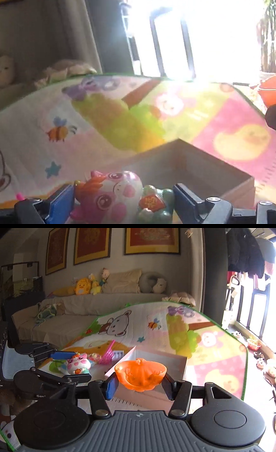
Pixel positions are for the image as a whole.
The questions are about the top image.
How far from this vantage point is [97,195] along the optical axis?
0.116 metres

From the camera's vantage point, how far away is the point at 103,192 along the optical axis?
116 mm

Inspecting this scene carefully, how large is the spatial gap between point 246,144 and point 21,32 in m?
1.366

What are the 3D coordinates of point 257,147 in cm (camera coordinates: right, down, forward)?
(24.9, 7.0, 44.8)

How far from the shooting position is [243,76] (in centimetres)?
236.4

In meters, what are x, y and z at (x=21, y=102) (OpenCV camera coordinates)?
(-0.373, -0.035, 0.705)

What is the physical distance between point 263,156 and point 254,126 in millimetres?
95

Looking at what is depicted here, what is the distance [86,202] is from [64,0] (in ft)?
3.230

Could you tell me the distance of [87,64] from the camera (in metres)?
0.939

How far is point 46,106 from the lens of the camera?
66.0cm

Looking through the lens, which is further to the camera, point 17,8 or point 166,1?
point 166,1

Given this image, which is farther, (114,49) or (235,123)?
(114,49)

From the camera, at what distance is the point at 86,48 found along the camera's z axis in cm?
97.1

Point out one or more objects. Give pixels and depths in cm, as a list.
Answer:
- pink box (223, 175): 34.8 cm

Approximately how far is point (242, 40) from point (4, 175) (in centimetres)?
214.1

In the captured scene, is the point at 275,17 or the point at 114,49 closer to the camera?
the point at 114,49

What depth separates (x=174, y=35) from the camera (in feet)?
10.031

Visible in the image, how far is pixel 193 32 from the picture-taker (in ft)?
8.952
